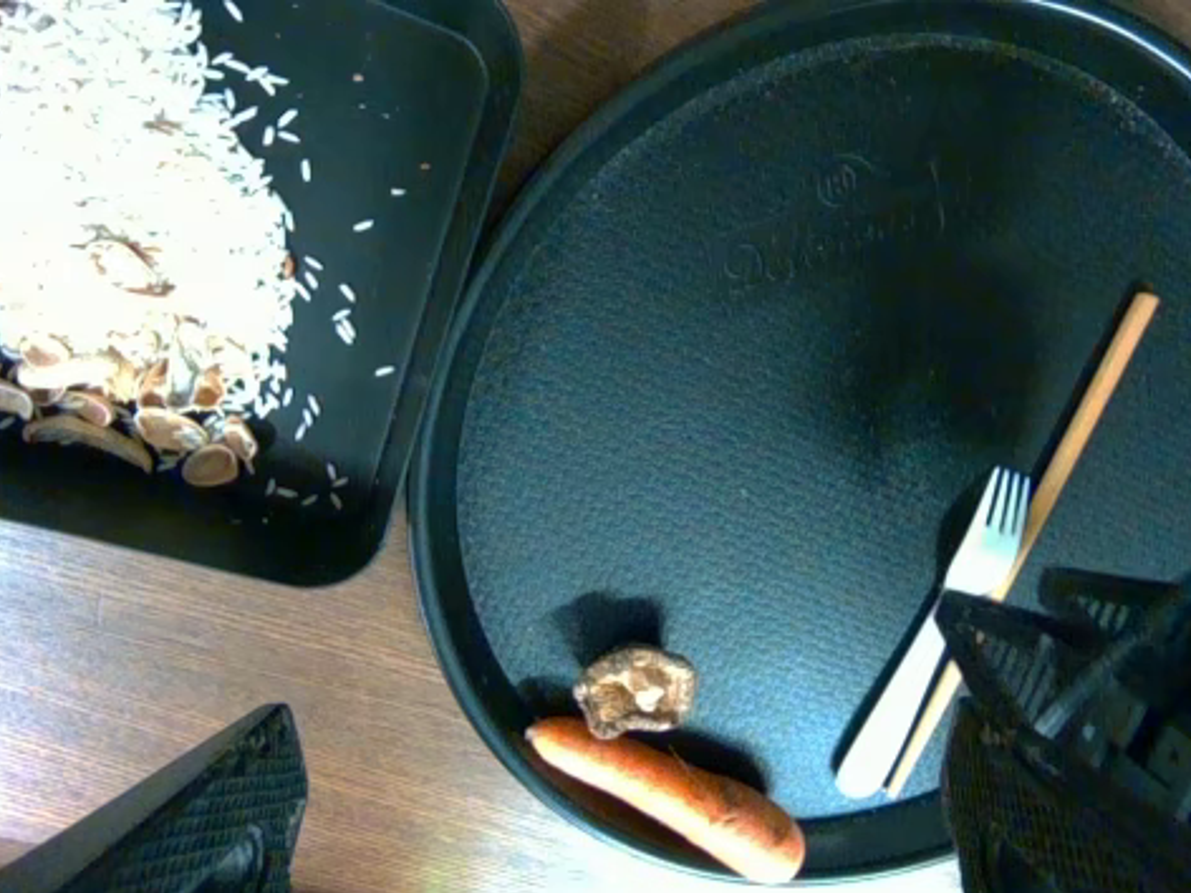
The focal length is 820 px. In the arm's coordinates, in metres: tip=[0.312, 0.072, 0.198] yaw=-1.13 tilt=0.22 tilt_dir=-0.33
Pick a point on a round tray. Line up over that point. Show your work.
Round tray: at (826, 250)
Spot straight below the gripper: (540, 378)
Gap right in the image ≈ 0.103 m
Gap up in the image ≈ 0.044 m
Image right, in the arm's axes = (cos(yaw), sin(yaw)) = (cos(-1.13), sin(-1.13)) = (0.427, -0.904)
Image up, in the arm's axes = (-sin(yaw), cos(yaw)) = (0.904, 0.427)
Move = gap right * image right + gap up * image up = 0.103 * (0.427, -0.904) + 0.044 * (0.904, 0.427) = (0.084, -0.074) m
Goal = tip + move = (0.312, 0.072) + (0.084, -0.074) = (0.396, -0.002) m
Length of the move = sqrt(0.084^2 + (-0.074)^2) = 0.112 m
Lined up before the move (within 0.02 m)? 0.112 >= 0.02, so no
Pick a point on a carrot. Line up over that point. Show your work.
Carrot: at (697, 803)
Spot straight below the gripper: (540, 378)
Gap right in the image ≈ 0.058 m
Gap up in the image ≈ -0.172 m
Image right, in the arm's axes = (cos(yaw), sin(yaw)) = (cos(-1.13), sin(-1.13)) = (0.427, -0.904)
Image up, in the arm's axes = (-sin(yaw), cos(yaw)) = (0.904, 0.427)
Move = gap right * image right + gap up * image up = 0.058 * (0.427, -0.904) + (-0.172) * (0.904, 0.427) = (-0.131, -0.126) m
Goal = tip + move = (0.312, 0.072) + (-0.131, -0.126) = (0.181, -0.054) m
Length of the move = sqrt((-0.131)^2 + (-0.126)^2) = 0.182 m
Lined up before the move (within 0.02 m)? 0.182 >= 0.02, so no
